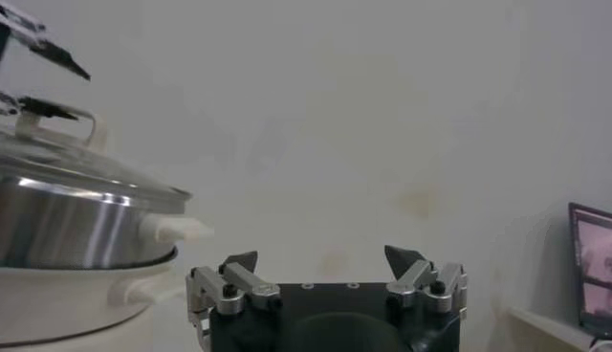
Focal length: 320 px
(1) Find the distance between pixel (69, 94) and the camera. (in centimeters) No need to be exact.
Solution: 69 cm.
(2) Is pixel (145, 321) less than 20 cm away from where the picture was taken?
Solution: No.
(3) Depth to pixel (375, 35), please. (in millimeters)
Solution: 711 mm.
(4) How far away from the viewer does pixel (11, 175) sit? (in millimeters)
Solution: 222 mm.
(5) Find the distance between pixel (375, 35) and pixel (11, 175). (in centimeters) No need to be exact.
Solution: 69 cm.
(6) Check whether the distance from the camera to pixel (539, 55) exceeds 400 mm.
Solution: Yes.
